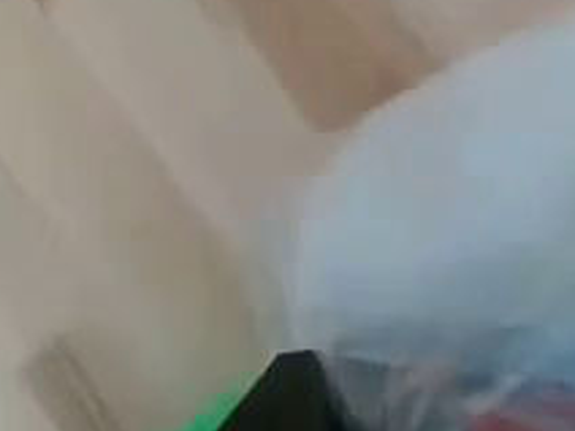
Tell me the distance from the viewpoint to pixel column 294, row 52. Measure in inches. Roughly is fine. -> 10 in
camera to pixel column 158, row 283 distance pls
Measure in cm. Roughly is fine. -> 27 cm
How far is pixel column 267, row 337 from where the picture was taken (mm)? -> 261 mm
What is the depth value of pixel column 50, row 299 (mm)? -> 280 mm
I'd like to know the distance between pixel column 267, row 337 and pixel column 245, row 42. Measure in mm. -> 86 mm
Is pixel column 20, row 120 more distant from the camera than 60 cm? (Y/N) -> N
